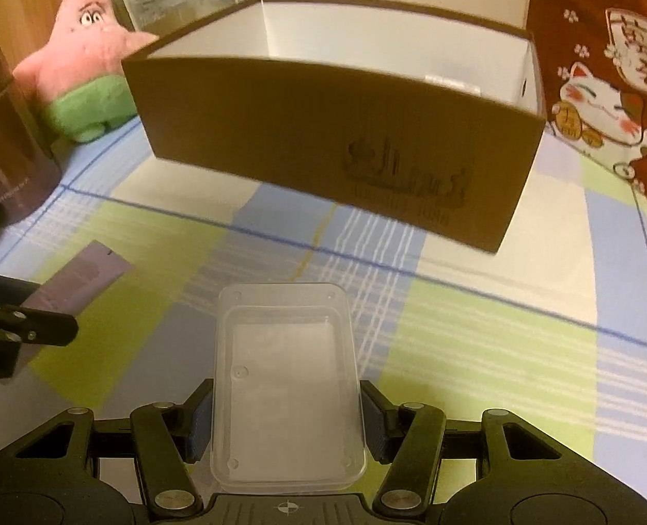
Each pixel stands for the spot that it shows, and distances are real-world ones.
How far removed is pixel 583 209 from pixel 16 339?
43.1 centimetres

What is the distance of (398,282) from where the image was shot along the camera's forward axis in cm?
25.8

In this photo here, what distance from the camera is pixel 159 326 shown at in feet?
0.781

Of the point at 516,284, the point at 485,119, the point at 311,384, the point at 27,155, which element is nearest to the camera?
the point at 311,384

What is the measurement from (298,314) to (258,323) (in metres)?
0.016

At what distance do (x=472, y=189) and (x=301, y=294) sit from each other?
5.77 inches

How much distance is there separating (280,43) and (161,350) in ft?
1.415

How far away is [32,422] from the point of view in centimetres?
18.4

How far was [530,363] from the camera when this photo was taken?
0.701ft

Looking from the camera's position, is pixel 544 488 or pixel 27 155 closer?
pixel 544 488

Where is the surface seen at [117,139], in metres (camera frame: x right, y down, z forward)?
(-0.245, -0.155, 0.404)

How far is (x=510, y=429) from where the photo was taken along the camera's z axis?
0.079m

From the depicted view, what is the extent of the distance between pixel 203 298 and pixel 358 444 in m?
0.169

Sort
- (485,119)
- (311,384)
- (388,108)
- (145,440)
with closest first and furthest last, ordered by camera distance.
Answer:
(145,440) → (311,384) → (485,119) → (388,108)

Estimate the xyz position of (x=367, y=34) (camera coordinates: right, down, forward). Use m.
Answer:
(0.059, -0.277, 0.408)

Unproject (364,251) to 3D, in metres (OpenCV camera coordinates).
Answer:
(0.030, -0.008, 0.276)

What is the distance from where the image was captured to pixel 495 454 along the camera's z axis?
0.068 m

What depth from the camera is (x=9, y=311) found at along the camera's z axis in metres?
0.132

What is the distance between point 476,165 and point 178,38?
316 millimetres

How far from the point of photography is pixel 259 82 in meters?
0.247

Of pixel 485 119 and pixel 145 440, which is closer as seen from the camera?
pixel 145 440

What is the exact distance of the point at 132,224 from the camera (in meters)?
0.306

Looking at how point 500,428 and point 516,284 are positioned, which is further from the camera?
point 516,284
